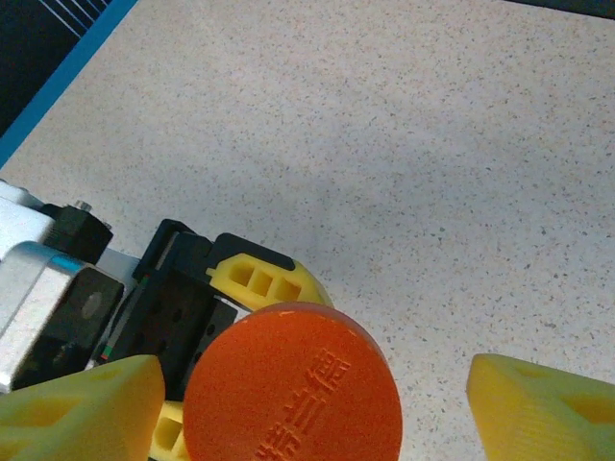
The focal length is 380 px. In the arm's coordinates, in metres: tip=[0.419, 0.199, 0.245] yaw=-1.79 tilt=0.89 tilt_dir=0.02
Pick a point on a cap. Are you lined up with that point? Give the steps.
Cap: pixel (293, 384)
Going straight down, the gripper lands at: (314, 373)
Offset right in the image ≈ -0.002 m
Offset up in the image ≈ -0.002 m
Image right, in the arm's axes = (cos(yaw), sin(yaw)) = (cos(-1.79), sin(-1.79)) = (-0.217, -0.976)
Image up, in the arm's axes = (-sin(yaw), cos(yaw)) = (0.976, -0.217)
Move = offset right × image right + offset up × image up = -0.002 × (-0.217, -0.976) + (-0.002) × (0.976, -0.217) = (-0.002, 0.002) m
Target = tip + move = (0.419, 0.199) + (-0.002, 0.002) = (0.417, 0.201) m
Distance to move = √((-0.002)² + 0.002²) = 0.003 m
Lined up (within 0.02 m)? 0.003 < 0.02, so yes
